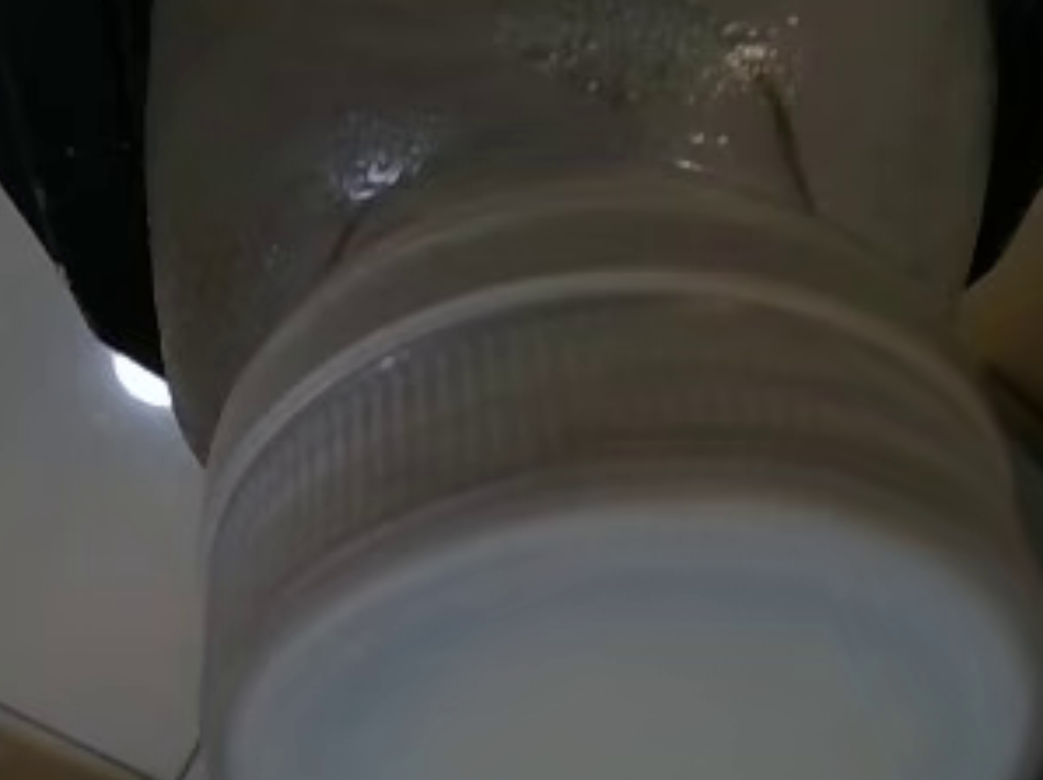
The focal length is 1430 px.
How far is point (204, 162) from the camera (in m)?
0.072
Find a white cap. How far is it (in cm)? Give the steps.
Position in the image: (635, 627)
Endpoints: (211, 587), (1037, 587)
Span in pixels = 1037 - 211 = 826 px
Actual span ~ 3.7 cm
Distance from the camera = focal length * actual span / span in pixels = 1430 * 3.7 / 826 = 6.4 cm
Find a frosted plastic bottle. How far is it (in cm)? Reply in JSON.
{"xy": [572, 75], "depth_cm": 6.7}
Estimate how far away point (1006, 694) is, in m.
0.065
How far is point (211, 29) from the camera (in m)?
0.072
